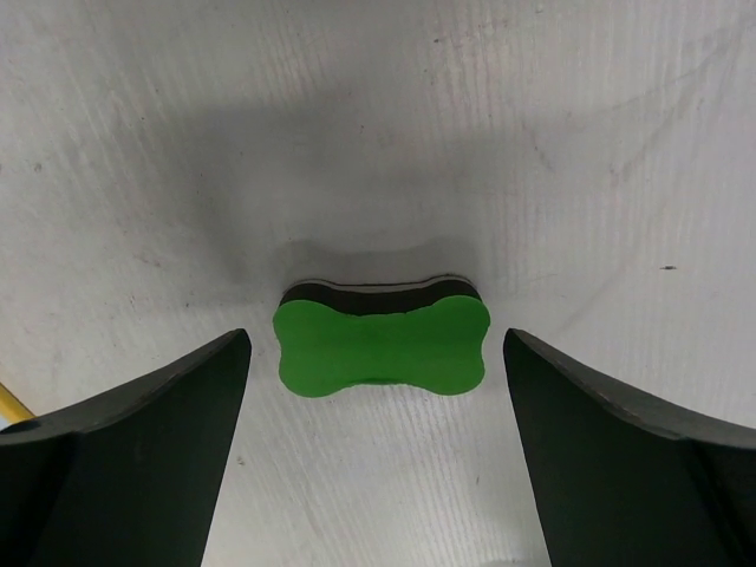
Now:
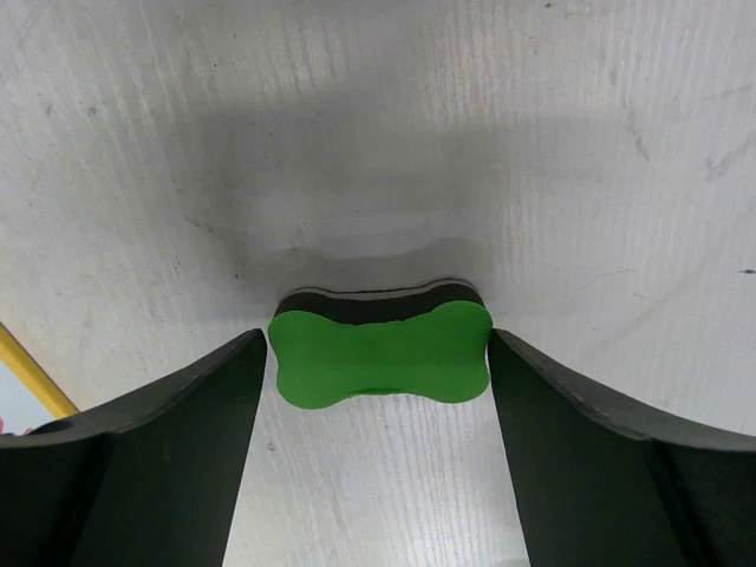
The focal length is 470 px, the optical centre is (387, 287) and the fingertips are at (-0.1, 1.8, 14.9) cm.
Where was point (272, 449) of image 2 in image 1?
[242, 463]
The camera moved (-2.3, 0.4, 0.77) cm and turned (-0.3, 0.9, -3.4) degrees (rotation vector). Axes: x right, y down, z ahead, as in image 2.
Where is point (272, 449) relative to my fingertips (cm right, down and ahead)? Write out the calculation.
In image 1: (242, 463)
Lens distortion: small
Corrected for the turn = (242, 463) rotated by (0.3, -0.9, 3.4) degrees = (224, 452)
Disparity in x = 224 − 272 = -48 px
Pixels from centre = 224 − 387 = -163 px
Depth = (focal length × move right − pixels from centre × move ahead) / disparity = (470 × (-2.3) − (-163) × 0.77) / (-48) = (-1081 − (-125.51)) / (-48) = -955.49 / (-48) = 19.9 cm
Right of the camera = (x − centre x) × depth / focal length = (272 − 387) × 19.9 / 470 = -4.9 cm
Down from the camera = (y − centre y) × depth / focal length = (449 − 287) × 19.9 / 470 = 6.9 cm
Offset = (right, down, depth) − fingertips = (-4.9, 6.9, 19.9) − (-0.1, 1.8, 14.9) = (-4.8, 5.1, 5.0) cm
Would closing now pinch that exact spot? no
